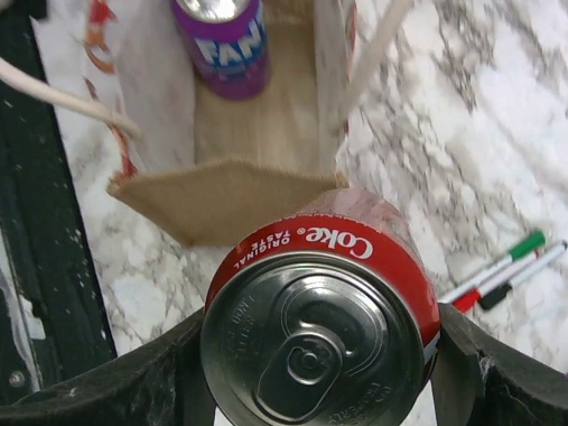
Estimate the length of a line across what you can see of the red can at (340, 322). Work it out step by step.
Physical size: about 6.3 cm
Endpoints: (207, 376), (430, 286)
Size in the image = sqrt((430 - 207)^2 + (376 - 286)^2) = 240 px
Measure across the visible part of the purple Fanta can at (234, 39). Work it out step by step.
Physical size: about 6.0 cm
Endpoints: (186, 45), (265, 36)
Size in the image = sqrt((265 - 186)^2 + (45 - 36)^2) = 80 px
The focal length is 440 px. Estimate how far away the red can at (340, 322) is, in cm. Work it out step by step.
Depth = focal length * physical size / size in the image = 440 * 6.3 / 240 = 11.6 cm
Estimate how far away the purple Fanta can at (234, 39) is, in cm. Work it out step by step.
Depth = focal length * physical size / size in the image = 440 * 6.0 / 80 = 33.0 cm
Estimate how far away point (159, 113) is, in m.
0.327
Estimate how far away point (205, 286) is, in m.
0.388
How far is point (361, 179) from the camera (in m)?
0.414
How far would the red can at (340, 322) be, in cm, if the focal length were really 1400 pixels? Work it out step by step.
Depth = focal length * physical size / size in the image = 1400 * 6.3 / 240 = 36.8 cm
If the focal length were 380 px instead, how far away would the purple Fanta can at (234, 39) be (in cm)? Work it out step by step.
Depth = focal length * physical size / size in the image = 380 * 6.0 / 80 = 28.5 cm
